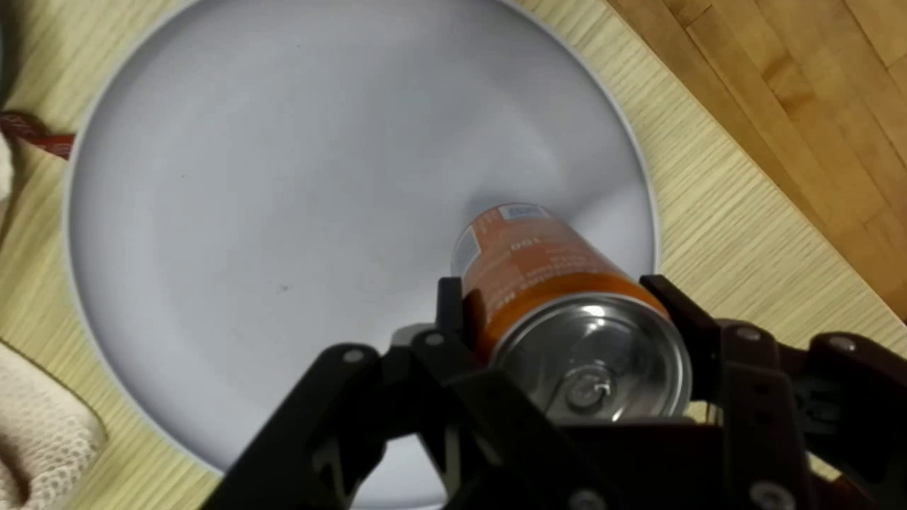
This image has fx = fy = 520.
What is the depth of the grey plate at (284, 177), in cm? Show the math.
Real span ≈ 24.5 cm
Edges: (77, 297), (581, 63)
Span in pixels = √((581 - 77)² + (297 - 63)²) = 556 px
Distance from the camera = focal length × real span / span in pixels = 520 × 24.5 / 556 = 22.9 cm
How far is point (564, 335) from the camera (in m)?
0.131
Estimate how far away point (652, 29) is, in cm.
91.1
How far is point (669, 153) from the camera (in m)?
0.239
